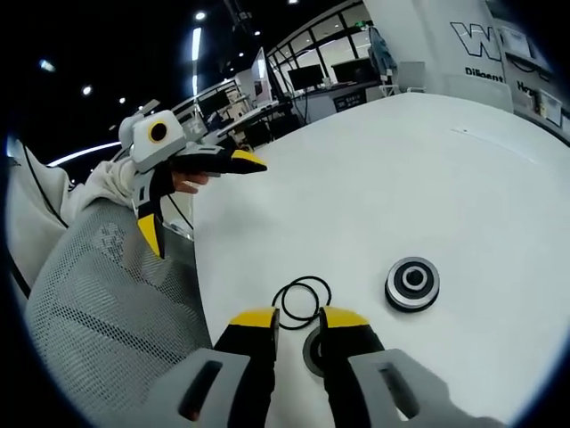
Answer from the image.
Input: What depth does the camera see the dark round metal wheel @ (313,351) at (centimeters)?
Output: 9.9 cm
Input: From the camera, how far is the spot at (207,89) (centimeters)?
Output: 427.2 cm
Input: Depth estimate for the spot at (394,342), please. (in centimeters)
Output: 9.6 cm
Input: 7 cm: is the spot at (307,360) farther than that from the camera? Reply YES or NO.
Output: YES
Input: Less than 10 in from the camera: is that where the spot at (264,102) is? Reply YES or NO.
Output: NO
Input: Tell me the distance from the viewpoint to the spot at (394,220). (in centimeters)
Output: 17.8 cm
